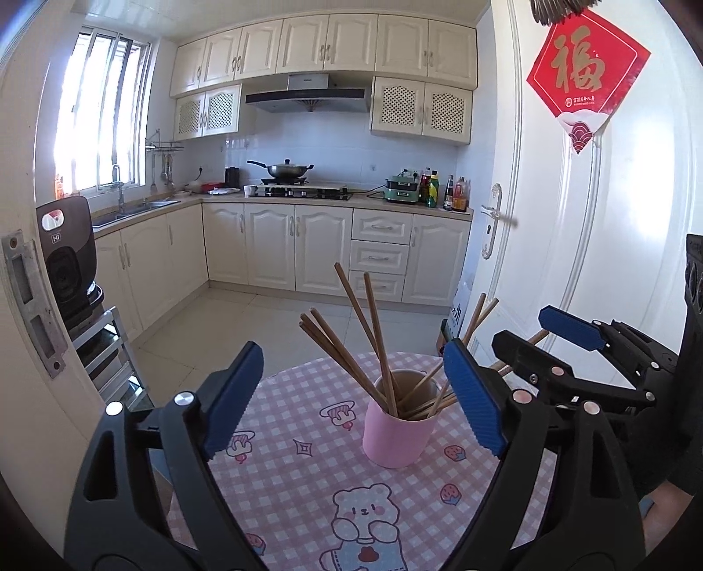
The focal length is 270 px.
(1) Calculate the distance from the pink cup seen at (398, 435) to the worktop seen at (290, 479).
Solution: 0.14 metres.
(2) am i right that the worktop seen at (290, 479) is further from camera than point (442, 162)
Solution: No.
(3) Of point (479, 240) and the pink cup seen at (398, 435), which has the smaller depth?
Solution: The pink cup seen at (398, 435).
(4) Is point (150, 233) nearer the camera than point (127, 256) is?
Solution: No.
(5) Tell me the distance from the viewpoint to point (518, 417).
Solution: 0.07 metres.
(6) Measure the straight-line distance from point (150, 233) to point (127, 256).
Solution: 0.24 metres.
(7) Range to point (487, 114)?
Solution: 1.39 metres.
